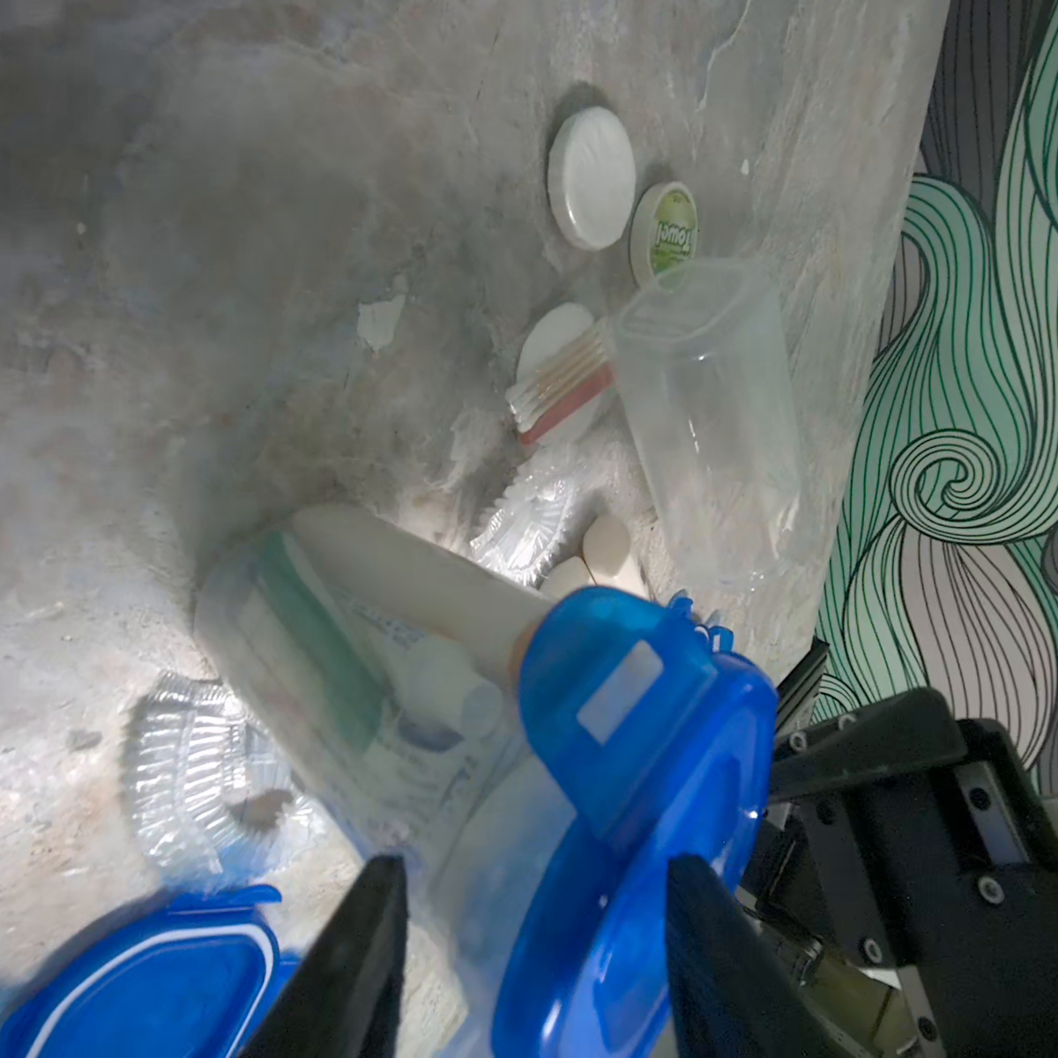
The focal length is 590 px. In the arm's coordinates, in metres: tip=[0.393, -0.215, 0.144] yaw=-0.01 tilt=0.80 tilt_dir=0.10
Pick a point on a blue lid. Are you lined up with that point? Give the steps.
Blue lid: at (173, 989)
Spot straight below the gripper: (534, 875)
Error right in the picture ≈ -0.041 m
Error up in the picture ≈ -0.128 m
Picture right, in the arm's axes = (cos(yaw), sin(yaw)) = (cos(-0.01), sin(-0.01)) = (1.000, -0.010)
Picture up, in the arm's axes = (-sin(yaw), cos(yaw)) = (0.010, 1.000)
Move = error right · picture right + error up · picture up = -0.041 · (1.000, -0.010) + (-0.128) · (0.010, 1.000) = (-0.042, -0.128) m
Target = tip + move = (0.393, -0.215) + (-0.042, -0.128) = (0.351, -0.343) m
Length of the move = √((-0.042)² + (-0.128)²) = 0.135 m
Lined up (within 0.02 m)? 0.135 ≥ 0.02, so no
